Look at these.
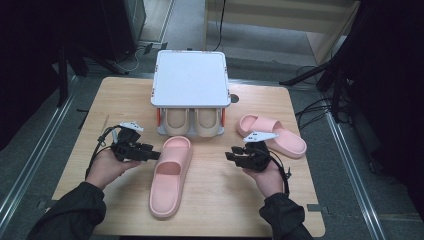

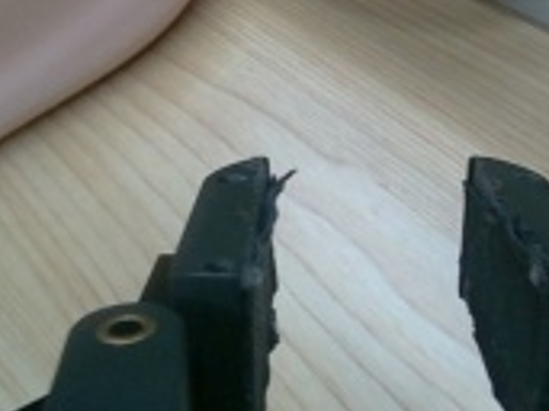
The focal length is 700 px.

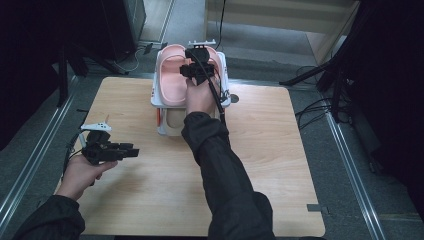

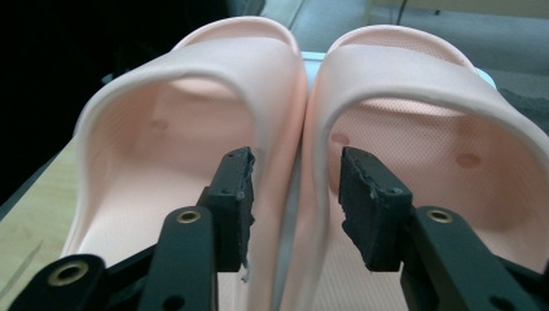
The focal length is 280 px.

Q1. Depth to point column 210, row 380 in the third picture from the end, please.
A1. Approximately 7.7 cm.

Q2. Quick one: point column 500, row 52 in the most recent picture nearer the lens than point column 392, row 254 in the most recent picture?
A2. No.

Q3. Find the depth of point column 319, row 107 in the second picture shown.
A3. Approximately 20.4 cm.

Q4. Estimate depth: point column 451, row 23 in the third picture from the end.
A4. Approximately 20.8 cm.

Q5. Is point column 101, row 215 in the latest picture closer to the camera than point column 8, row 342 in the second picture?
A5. Yes.

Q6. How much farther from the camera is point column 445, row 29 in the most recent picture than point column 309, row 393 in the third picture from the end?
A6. 144.4 cm.

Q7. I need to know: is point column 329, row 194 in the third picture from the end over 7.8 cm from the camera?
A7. Yes.

